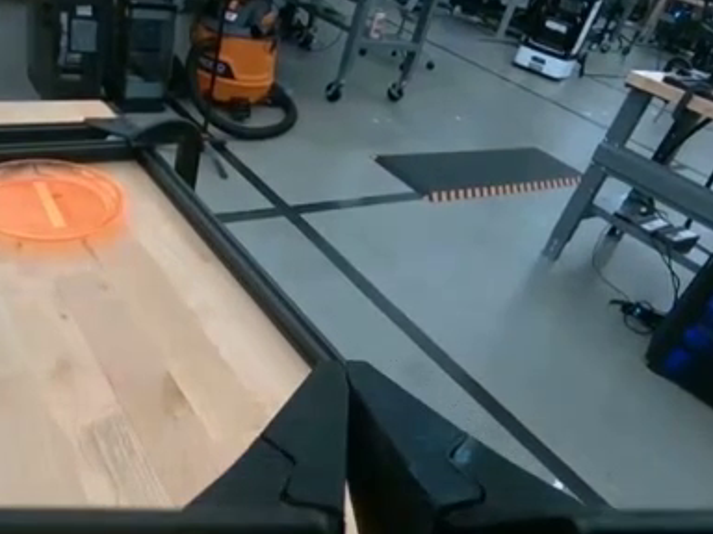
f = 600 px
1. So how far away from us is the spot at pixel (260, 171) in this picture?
8.0 feet
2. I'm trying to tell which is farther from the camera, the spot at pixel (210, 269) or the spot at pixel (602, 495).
the spot at pixel (602, 495)
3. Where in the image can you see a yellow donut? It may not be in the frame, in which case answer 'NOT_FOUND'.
NOT_FOUND
